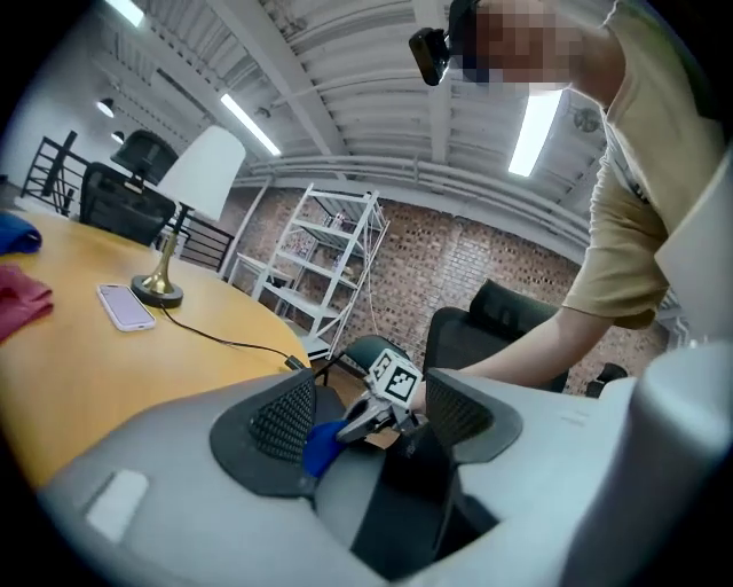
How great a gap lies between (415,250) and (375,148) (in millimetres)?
1647

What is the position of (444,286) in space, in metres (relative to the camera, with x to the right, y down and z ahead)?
(0.850, -0.021, 1.869)

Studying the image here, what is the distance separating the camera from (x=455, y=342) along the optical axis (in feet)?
1.586

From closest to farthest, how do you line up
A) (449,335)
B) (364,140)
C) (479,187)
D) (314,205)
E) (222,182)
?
(222,182), (449,335), (479,187), (364,140), (314,205)

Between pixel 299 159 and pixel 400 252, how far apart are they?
227.6 cm

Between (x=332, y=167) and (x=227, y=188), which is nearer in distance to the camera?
(x=227, y=188)

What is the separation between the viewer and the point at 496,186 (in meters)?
1.440

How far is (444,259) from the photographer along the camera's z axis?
6.309ft

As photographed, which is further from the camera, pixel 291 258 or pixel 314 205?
pixel 314 205

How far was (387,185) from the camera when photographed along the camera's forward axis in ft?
7.712

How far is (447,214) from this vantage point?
201.6cm

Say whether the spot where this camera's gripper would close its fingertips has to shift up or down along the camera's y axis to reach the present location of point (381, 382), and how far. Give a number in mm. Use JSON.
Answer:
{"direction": "down", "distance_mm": 105}

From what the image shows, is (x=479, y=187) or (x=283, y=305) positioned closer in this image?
(x=479, y=187)

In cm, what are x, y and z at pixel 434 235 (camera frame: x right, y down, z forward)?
(79.7, -64.6, 201.1)

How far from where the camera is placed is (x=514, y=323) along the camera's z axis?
0.427 m

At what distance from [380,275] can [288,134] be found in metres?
2.906

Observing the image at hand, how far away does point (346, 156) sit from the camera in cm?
200.7

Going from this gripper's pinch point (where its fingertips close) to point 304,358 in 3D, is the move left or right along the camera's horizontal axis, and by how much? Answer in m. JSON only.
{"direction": "left", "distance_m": 0.171}

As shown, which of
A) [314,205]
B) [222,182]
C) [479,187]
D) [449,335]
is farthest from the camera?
[314,205]

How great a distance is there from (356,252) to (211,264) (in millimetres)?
3319

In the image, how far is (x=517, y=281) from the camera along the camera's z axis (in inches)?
64.09

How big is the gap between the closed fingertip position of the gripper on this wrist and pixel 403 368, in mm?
202

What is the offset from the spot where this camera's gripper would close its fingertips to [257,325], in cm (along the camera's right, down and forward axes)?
(-32.7, 5.2, 32.3)

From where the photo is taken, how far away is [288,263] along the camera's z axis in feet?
8.511

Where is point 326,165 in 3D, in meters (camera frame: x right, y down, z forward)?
(-0.669, -1.902, 2.318)

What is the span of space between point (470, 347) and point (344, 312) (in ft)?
5.327

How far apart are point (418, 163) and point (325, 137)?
131.6cm
